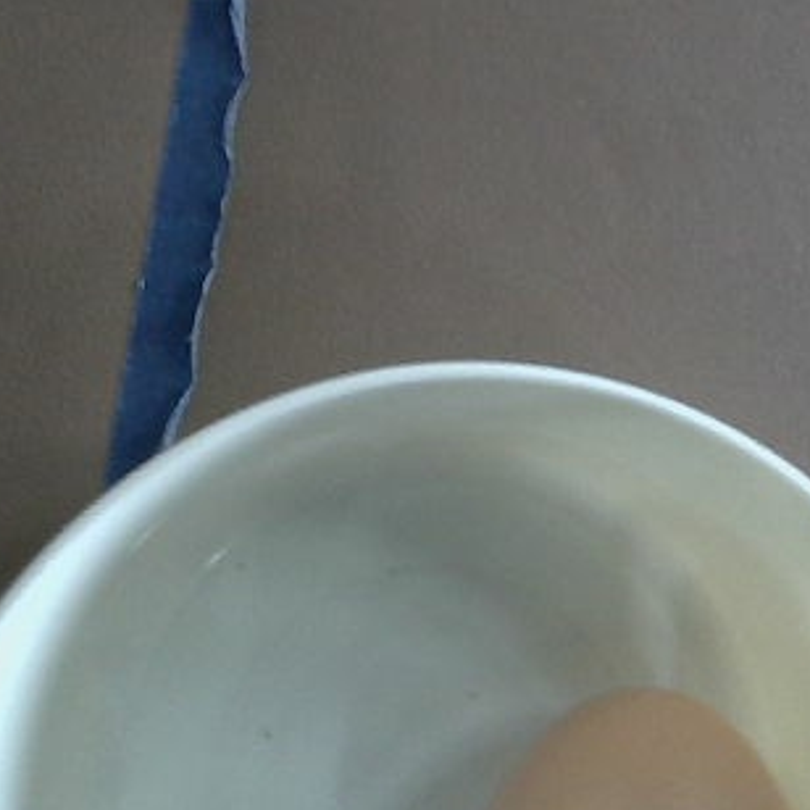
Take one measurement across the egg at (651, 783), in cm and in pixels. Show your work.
Physical size ≈ 3.6 cm
Opposite edges: (503, 783), (774, 783)
Size in the image = 774 - 503 = 271 px
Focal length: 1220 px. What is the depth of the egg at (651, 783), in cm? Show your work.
Distance from the camera = focal length * physical size / size in the image = 1220 * 3.6 / 271 = 16.2 cm
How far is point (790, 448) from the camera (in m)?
0.180
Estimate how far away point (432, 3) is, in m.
0.179
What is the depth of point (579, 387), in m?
0.152
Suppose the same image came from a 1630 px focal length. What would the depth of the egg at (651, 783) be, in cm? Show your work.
Distance from the camera = focal length * physical size / size in the image = 1630 * 3.6 / 271 = 21.7 cm
